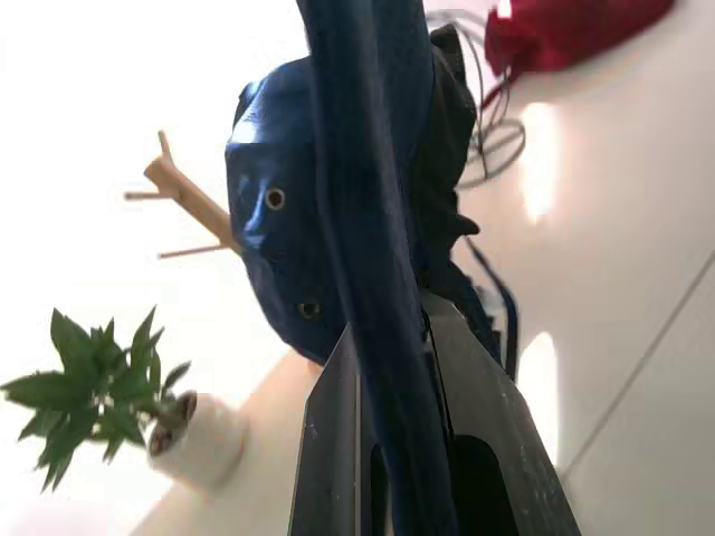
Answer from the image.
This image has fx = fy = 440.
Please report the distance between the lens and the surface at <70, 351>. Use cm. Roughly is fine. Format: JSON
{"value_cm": 46}
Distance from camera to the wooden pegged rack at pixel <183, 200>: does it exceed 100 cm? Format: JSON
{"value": false}
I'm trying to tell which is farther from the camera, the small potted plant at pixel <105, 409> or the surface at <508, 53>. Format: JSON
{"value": "surface at <508, 53>"}
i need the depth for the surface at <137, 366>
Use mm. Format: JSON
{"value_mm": 486}
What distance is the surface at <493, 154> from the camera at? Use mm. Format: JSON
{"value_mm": 577}
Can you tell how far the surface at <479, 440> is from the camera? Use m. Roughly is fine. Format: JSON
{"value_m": 0.06}
